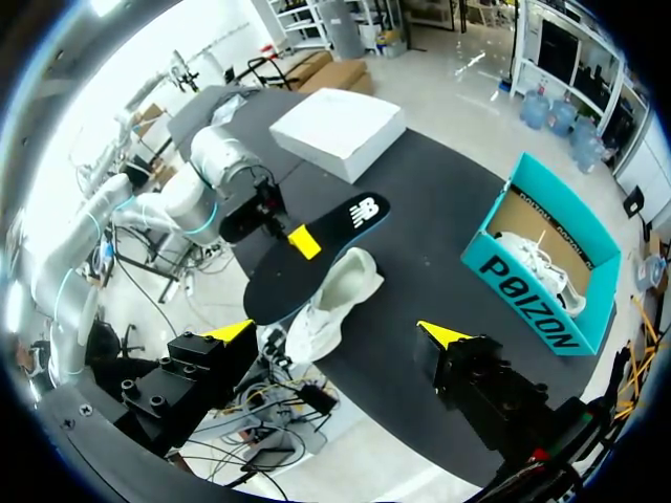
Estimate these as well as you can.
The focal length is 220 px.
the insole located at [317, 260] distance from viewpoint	284 mm
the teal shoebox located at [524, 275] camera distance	284 mm
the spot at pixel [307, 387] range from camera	1010 mm
